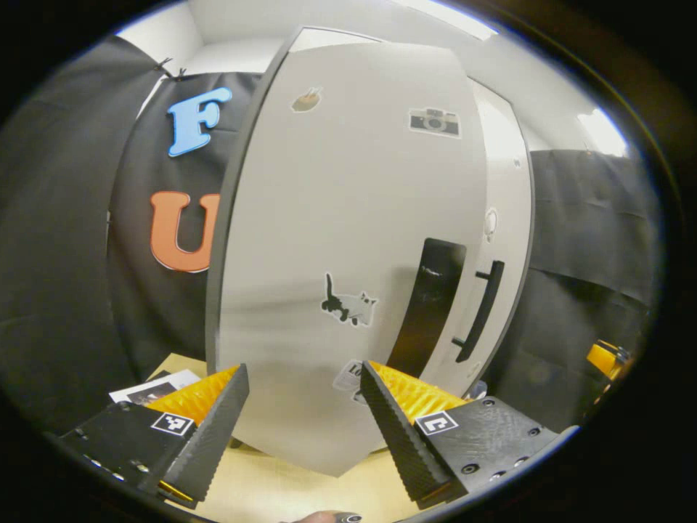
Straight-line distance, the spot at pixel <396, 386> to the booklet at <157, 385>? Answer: I'd say 23.7 in.
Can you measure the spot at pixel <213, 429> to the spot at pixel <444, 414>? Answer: Straight line: 3.8 in.
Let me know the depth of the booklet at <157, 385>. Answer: About 13.5 in from the camera.
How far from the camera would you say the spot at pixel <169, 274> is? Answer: The spot at pixel <169, 274> sits about 24.1 in away.
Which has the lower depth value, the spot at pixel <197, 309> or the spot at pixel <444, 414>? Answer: Going with the spot at pixel <444, 414>.
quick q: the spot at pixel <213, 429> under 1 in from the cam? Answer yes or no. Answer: no
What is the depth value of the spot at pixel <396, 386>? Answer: Roughly 4.2 in from the viewpoint.
